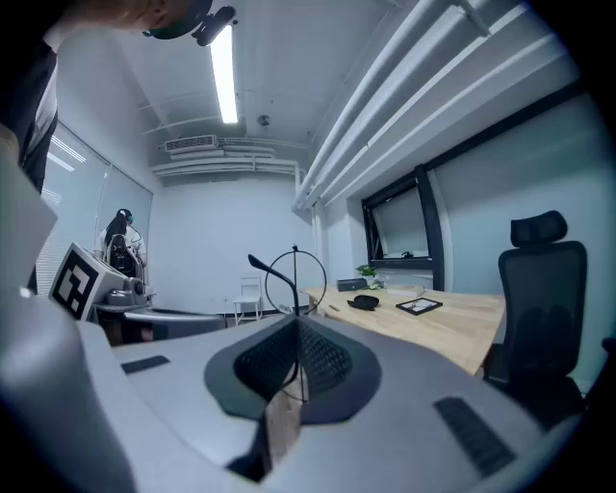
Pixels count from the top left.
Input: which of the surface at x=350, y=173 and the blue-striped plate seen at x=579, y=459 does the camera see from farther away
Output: I don't see the blue-striped plate anywhere in the frame.
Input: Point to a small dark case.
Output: x=364, y=300
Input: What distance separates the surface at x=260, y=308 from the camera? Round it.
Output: ~8 ft
